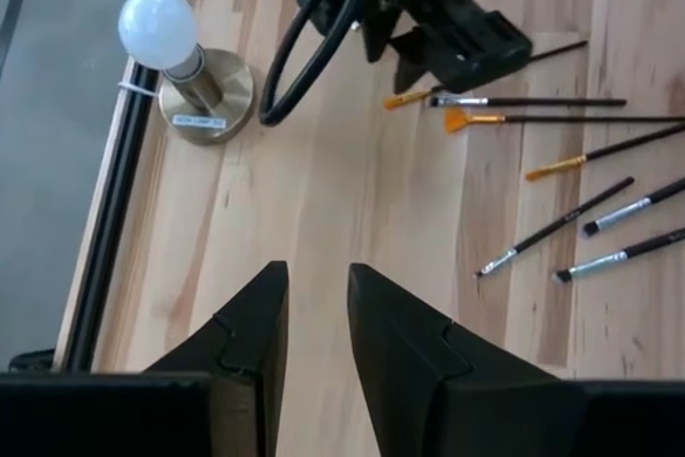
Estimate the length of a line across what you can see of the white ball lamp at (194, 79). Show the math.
True size ≈ 14.9 cm
Edge pixels: (123, 5), (240, 127)
Size in the image = √((240 − 123)² + (127 − 5)²) = 169 px
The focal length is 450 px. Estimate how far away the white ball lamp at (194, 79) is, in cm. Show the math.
Depth = focal length × true size / size in the image = 450 × 14.9 / 169 = 39.7 cm
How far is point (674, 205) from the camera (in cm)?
33.4
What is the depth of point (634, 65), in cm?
36.1
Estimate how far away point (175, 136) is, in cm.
46.0
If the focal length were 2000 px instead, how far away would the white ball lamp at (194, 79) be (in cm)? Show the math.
Depth = focal length × true size / size in the image = 2000 × 14.9 / 169 = 176.3 cm
